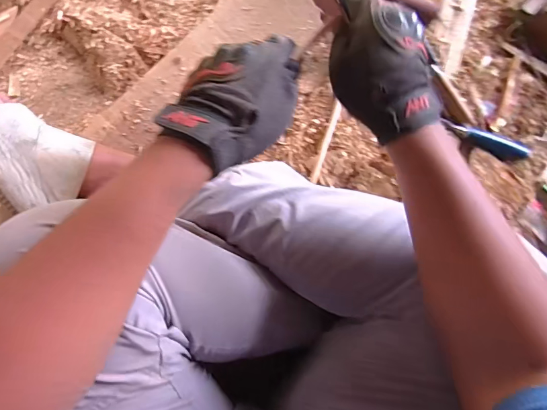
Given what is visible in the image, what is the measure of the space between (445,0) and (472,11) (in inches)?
1.95

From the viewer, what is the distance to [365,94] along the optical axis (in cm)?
33.5

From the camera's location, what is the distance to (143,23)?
1.860ft

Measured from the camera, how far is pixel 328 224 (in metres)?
0.431

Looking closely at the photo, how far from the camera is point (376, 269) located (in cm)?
42.4

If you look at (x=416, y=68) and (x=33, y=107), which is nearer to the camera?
(x=416, y=68)

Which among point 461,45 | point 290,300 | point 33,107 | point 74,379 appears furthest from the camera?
point 461,45

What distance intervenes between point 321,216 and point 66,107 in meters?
0.424

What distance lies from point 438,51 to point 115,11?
20.66 inches

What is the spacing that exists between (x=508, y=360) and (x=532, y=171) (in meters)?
0.441

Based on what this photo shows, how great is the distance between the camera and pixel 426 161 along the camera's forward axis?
0.334m

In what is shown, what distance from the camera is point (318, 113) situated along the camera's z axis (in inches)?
23.21

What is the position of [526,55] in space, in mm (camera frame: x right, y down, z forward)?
(419, -252, 646)

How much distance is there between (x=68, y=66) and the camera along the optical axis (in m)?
0.553

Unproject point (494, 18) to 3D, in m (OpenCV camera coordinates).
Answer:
(0.367, -0.315, 0.639)

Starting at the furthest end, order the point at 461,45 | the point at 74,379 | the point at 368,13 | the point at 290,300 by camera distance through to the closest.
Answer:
1. the point at 461,45
2. the point at 290,300
3. the point at 368,13
4. the point at 74,379

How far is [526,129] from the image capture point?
655 mm

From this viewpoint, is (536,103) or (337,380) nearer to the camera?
(337,380)

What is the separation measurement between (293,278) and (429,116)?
230 mm

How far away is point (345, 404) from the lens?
0.442 meters

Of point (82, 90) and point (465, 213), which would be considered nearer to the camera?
point (465, 213)

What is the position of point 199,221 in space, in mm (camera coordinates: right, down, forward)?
(-89, 19, 440)

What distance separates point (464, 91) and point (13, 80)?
0.711 m
